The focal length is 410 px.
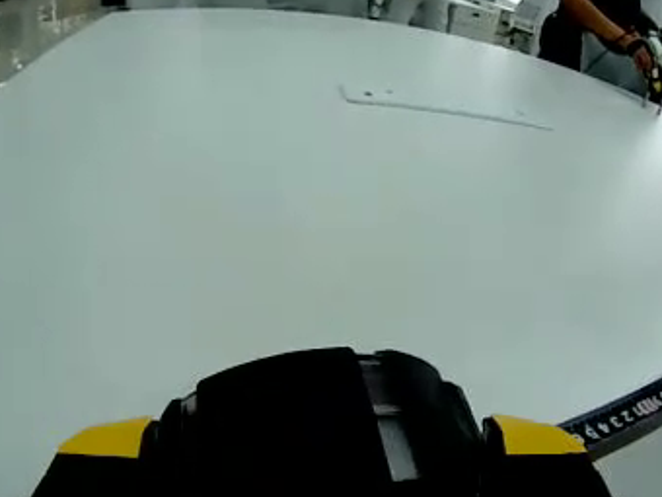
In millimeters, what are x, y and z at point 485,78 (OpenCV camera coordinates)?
(280, -305, 662)

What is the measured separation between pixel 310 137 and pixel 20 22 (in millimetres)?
5256

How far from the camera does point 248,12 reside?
84.2cm

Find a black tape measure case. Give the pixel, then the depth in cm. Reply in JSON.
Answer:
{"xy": [306, 472], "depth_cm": 6.7}

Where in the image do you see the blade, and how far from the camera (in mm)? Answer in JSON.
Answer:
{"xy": [655, 400], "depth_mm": 169}

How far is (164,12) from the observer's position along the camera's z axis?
2.575 feet

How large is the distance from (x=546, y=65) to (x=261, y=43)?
0.878 metres

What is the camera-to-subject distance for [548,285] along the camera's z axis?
0.249 meters

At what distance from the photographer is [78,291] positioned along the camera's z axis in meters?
0.187

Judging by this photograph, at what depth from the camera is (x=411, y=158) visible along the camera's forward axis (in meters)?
0.354

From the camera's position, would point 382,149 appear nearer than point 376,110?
Yes

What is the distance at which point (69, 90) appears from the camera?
1.259ft

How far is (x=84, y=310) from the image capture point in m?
0.179

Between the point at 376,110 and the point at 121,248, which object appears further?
the point at 376,110

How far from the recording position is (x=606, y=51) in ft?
3.453

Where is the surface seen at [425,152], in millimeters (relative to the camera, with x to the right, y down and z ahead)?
(88, -88, 369)

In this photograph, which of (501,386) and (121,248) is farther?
(121,248)

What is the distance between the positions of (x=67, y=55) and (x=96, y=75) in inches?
5.94

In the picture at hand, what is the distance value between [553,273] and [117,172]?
32.5cm
